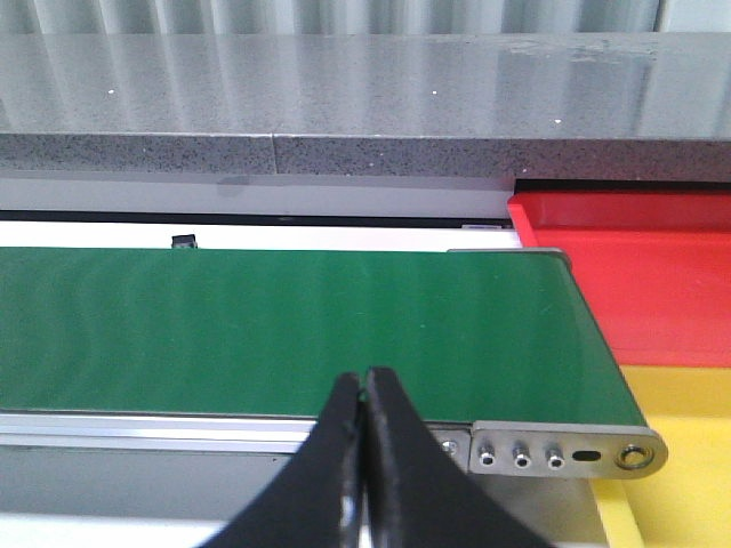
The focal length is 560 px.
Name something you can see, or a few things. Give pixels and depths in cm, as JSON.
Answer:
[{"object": "red tray", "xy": [651, 268], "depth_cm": 47.4}]

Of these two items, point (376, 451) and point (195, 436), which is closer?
point (376, 451)

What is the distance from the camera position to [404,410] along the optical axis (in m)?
0.094

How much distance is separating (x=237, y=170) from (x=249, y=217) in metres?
0.064

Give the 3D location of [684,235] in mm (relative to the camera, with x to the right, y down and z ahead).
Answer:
(297, -23, 521)

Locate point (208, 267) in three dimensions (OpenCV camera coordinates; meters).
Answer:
(-0.098, 0.004, 0.360)

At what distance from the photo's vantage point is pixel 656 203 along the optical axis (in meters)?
0.515

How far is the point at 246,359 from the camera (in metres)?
0.283

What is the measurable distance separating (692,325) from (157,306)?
1.190 ft

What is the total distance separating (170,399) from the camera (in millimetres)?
261

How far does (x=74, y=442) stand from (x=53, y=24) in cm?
103.2

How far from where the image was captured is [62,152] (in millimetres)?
533

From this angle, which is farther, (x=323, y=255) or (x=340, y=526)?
(x=323, y=255)

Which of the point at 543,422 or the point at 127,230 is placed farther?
the point at 127,230

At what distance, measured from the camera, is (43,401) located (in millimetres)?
261

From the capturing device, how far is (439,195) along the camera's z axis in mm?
545

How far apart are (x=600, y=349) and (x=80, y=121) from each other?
20.15 inches

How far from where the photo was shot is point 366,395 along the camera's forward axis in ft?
0.329
